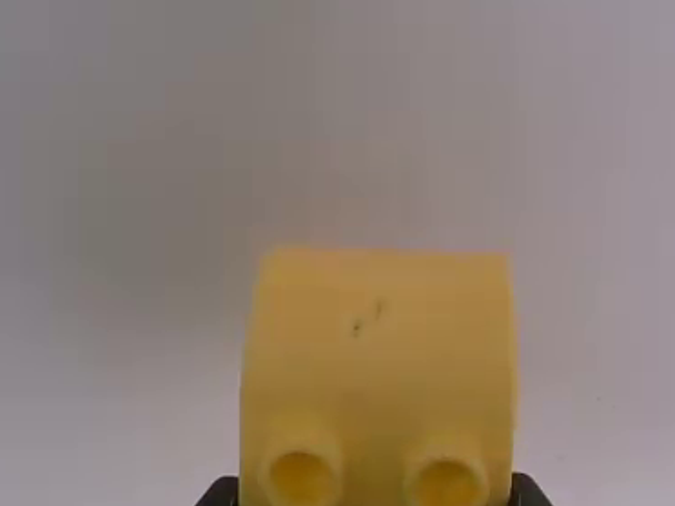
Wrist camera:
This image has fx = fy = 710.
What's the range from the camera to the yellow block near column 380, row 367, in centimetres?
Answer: About 8.4 cm.
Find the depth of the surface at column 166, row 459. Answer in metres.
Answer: About 0.137 m.
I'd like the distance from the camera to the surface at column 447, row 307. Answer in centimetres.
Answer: About 8.8 cm.
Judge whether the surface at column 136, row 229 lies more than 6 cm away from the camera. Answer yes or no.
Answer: Yes.
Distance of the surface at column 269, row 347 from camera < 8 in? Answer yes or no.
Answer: Yes.
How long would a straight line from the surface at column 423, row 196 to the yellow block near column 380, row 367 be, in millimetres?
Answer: About 52 mm.
